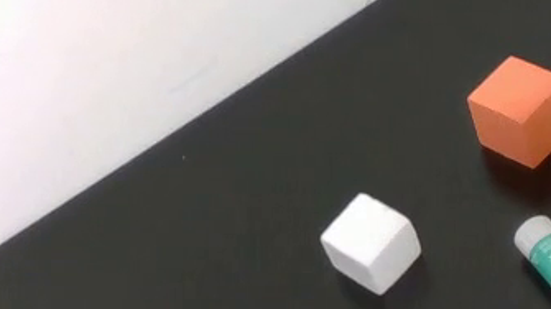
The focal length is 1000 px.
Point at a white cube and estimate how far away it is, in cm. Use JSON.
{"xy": [370, 244], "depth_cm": 48.7}
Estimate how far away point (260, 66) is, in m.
0.658
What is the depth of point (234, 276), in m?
0.539
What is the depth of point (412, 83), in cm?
60.4
